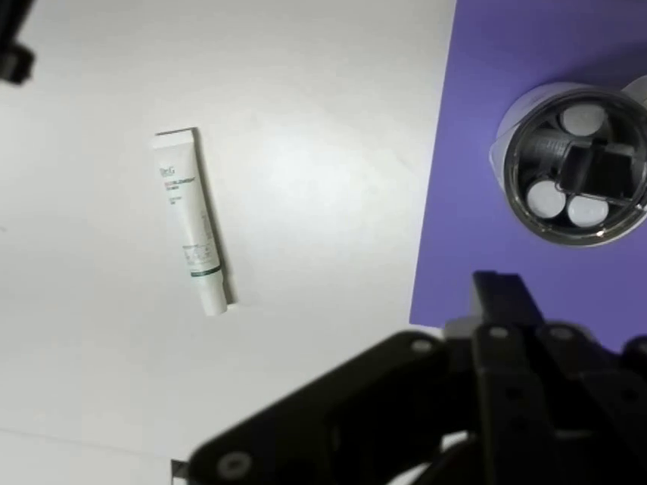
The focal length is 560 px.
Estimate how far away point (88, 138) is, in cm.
42.7
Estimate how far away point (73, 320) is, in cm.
48.1
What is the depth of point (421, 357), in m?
0.115
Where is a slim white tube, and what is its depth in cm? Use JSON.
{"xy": [172, 144], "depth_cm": 41.2}
